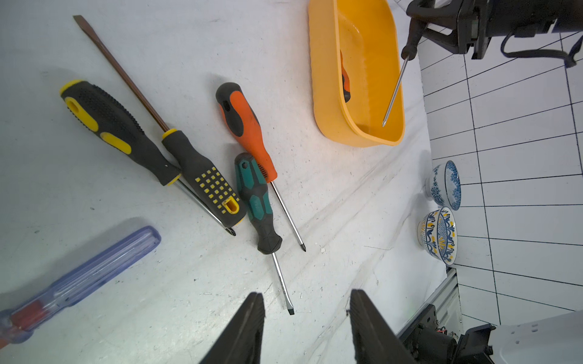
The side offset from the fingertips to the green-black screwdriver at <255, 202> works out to 42 millimetres to the left.
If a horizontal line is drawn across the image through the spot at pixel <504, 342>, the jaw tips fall above it.
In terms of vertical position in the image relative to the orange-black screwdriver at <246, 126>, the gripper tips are further down.
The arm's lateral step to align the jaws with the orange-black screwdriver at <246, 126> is 52 millimetres to the left.
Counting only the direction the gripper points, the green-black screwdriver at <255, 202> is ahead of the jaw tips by 109 millimetres.
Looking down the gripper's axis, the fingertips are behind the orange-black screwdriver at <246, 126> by 140 millimetres.
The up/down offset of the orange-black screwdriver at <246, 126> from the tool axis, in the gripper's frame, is 43 millimetres up.
